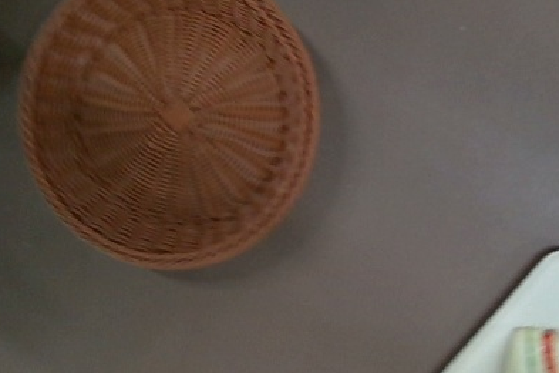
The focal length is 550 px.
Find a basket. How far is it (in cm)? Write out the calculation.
Position in the image: (169, 107)
Edges: (22, 115), (317, 115)
Size in pixels = 317 − 22 = 295 px
Real size ≈ 28.2 cm
Depth = focal length × real size / size in pixels = 550 × 28.2 / 295 = 52.6 cm
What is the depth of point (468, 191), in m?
0.56
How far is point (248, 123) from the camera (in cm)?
55.2
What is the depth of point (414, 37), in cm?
55.5
